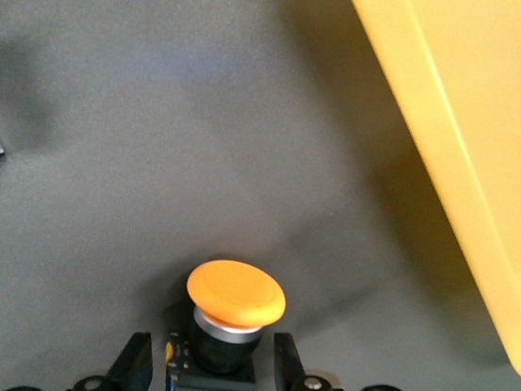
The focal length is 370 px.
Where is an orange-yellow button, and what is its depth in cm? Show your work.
Pixel: (233, 291)
Opposite edges: (187, 281), (285, 306)
Size in the image = sqrt((285 - 187)^2 + (306 - 281)^2) = 101 px
Real size: about 3.9 cm
Distance = focal length * real size / size in the image = 370 * 3.9 / 101 = 14.3 cm
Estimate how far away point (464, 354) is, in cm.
19.6
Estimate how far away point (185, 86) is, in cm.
13.2
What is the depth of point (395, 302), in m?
0.18
